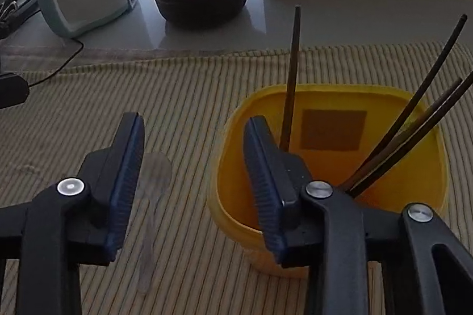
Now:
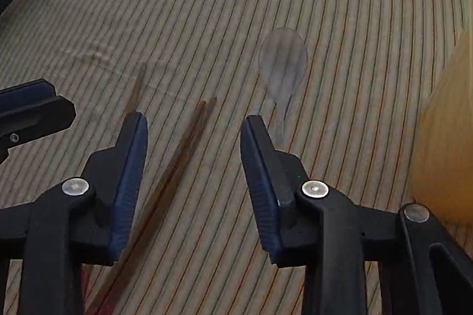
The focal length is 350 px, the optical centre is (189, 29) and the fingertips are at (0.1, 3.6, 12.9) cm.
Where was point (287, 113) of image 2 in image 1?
[156, 210]
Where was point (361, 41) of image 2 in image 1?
[213, 159]
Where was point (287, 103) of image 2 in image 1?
[156, 202]
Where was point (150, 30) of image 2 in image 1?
[69, 151]
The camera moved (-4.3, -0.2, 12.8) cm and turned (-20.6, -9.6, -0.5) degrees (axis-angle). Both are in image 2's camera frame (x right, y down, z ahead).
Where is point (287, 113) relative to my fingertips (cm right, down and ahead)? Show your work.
Match in image 1: (156, 210)
Lens distortion: too large to triangulate
Depth: about 22.9 cm
Right of the camera: about 6.7 cm
Down from the camera: about 5.8 cm
Offset = (right, down, depth) - fingertips = (6.7, 5.8, 22.9) - (0.1, 3.6, 12.9) = (6.6, 2.2, 10.0) cm
Is that point where the fingertips would close? no
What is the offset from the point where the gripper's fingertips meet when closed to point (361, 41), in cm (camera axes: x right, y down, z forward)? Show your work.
Match in image 1: (213, 159)
Lens distortion: too large to triangulate
Depth: about 24.0 cm
Right of the camera: about 13.0 cm
Down from the camera: about 0.9 cm
Offset = (right, down, depth) - fingertips = (13.0, 0.9, 24.0) - (0.1, 3.6, 12.9) = (12.9, -2.7, 11.1) cm
Is that point where the fingertips would close? no
